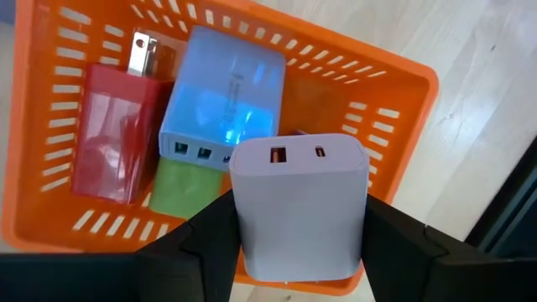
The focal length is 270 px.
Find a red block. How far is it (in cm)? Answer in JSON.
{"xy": [108, 137], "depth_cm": 10.8}
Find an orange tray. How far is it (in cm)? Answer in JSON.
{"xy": [394, 109], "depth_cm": 12.5}
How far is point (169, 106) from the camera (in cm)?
10.2
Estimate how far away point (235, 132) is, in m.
0.11
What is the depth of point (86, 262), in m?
0.04
